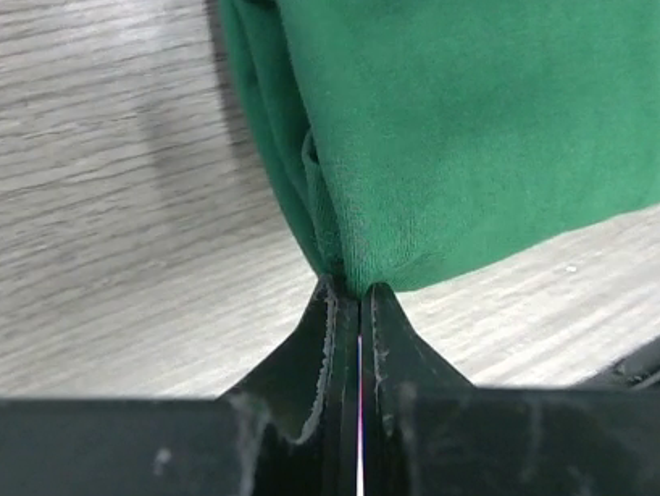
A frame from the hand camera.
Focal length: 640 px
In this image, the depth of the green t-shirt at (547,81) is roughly 146 mm.
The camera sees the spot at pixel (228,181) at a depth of 167 mm.
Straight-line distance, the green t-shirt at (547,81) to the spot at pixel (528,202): 29 mm.
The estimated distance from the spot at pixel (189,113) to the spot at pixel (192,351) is 66 mm.
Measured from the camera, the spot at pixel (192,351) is 180 mm away.
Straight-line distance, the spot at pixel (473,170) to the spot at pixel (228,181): 65 mm.
